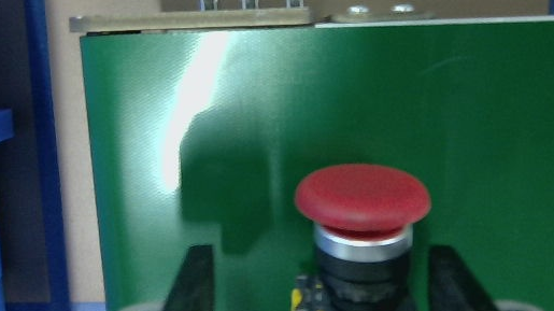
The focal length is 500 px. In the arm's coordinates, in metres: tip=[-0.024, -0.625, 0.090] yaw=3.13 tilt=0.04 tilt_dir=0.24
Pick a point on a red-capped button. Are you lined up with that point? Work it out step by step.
Red-capped button: at (364, 198)
Going straight down, the gripper lands at: (327, 266)
Error right in the picture ≈ 0.012 m
Error up in the picture ≈ 0.022 m
Picture right, in the arm's axes = (cos(yaw), sin(yaw)) = (cos(3.13), sin(3.13)) = (-1.000, 0.012)
Picture up, in the arm's axes = (-sin(yaw), cos(yaw)) = (-0.012, -1.000)
Move = error right × picture right + error up × picture up = 0.012 × (-1.000, 0.012) + 0.022 × (-0.012, -1.000) = (-0.012, -0.022) m
Target = tip + move = (-0.024, -0.625) + (-0.012, -0.022) = (-0.036, -0.647) m
Length of the move = √((-0.012)² + (-0.022)²) = 0.025 m
Lined up (within 0.02 m)? 0.025 ≥ 0.02, so no
